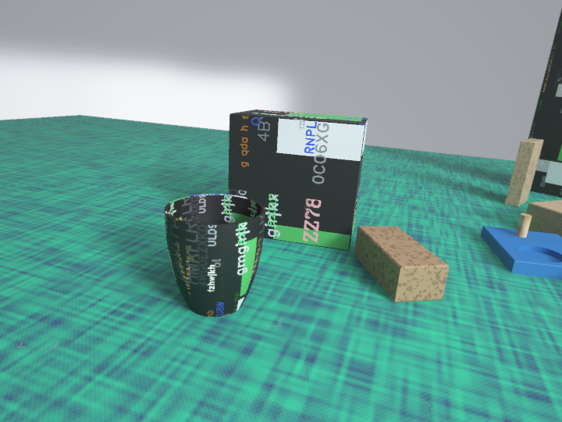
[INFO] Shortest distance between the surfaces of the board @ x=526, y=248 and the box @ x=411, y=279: 6.5 cm
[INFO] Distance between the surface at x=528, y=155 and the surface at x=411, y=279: 26.0 cm
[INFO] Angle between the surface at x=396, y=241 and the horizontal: 0°
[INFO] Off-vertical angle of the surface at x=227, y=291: 14°
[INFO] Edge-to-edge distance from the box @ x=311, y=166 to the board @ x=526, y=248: 9.7 cm
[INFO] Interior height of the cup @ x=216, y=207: 4.3 cm
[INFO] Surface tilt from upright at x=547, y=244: 89°
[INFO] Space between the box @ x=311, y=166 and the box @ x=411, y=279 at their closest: 0.7 cm
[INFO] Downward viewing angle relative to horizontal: 18°
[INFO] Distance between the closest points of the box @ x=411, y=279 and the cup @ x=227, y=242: 7.0 cm
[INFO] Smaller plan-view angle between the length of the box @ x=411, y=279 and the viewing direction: 12°
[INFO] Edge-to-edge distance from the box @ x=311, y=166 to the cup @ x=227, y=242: 6.4 cm
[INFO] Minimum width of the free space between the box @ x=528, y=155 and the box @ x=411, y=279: 20.8 cm
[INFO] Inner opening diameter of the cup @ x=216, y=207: 4.2 cm
